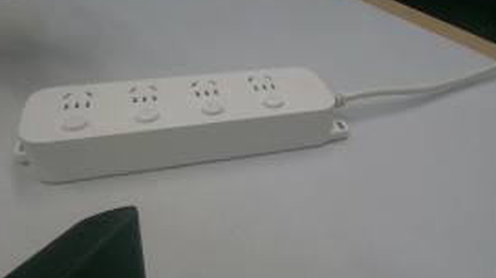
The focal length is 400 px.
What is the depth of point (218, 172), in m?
0.266
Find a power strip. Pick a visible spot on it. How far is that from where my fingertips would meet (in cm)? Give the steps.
Where the fingertips would meet: at (312, 218), depth ~ 11.2 cm
Power strip: at (105, 128), depth ~ 23.9 cm
Forward = object depth - fingertip depth = 23.9 - 11.2 = 12.7 cm
Right of the fingertips ~ -11.5 cm
Down from the fingertips ~ -4.7 cm
Total distance = sqrt(forward**2 + right**2 + down**2) = sqrt(12.7**2 + (-11.5)**2 + (-4.7)**2) = 17.8 cm
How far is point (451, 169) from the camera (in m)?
0.286
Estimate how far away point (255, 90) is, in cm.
28.7
